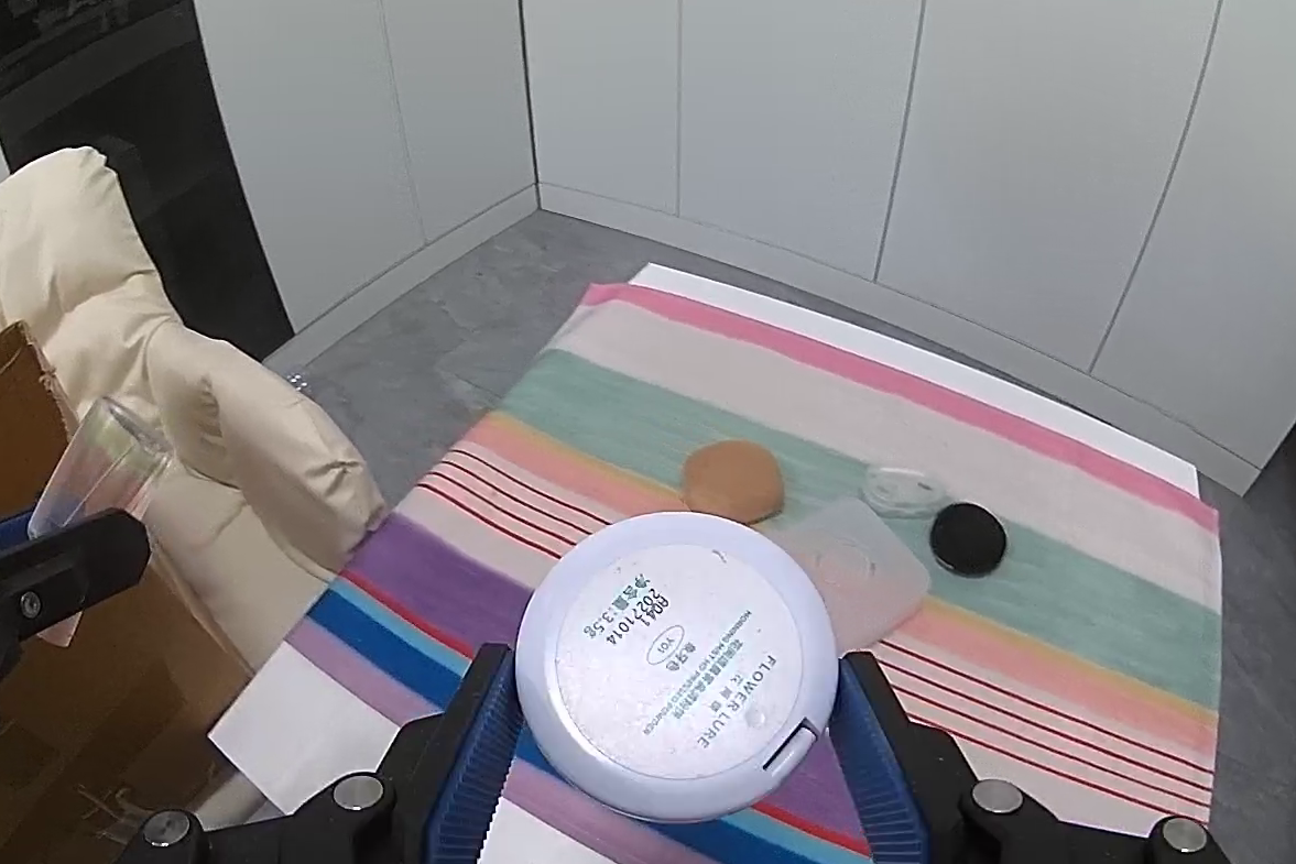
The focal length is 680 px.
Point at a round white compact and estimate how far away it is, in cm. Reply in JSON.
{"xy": [675, 665], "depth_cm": 11.1}
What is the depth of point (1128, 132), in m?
0.791
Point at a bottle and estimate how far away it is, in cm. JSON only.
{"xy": [100, 467], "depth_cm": 11.9}
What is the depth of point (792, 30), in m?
1.009
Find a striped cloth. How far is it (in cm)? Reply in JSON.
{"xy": [1053, 654], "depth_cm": 36.1}
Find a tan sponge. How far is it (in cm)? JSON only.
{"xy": [733, 480], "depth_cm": 43.3}
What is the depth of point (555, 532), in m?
0.423
